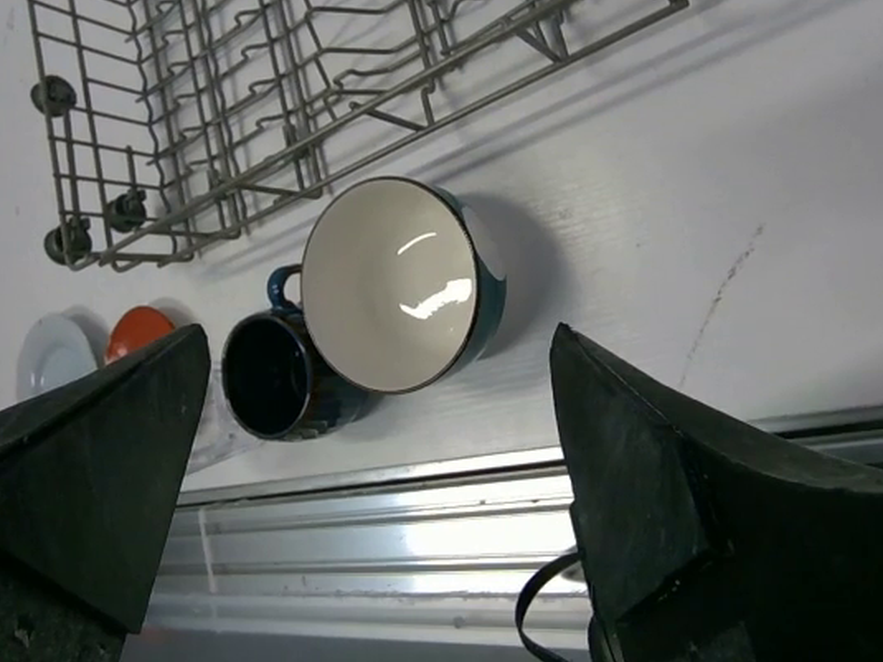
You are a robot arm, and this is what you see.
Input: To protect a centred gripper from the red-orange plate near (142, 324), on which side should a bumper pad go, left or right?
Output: left
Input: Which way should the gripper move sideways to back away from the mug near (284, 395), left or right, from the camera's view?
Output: right
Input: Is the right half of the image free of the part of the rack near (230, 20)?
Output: yes
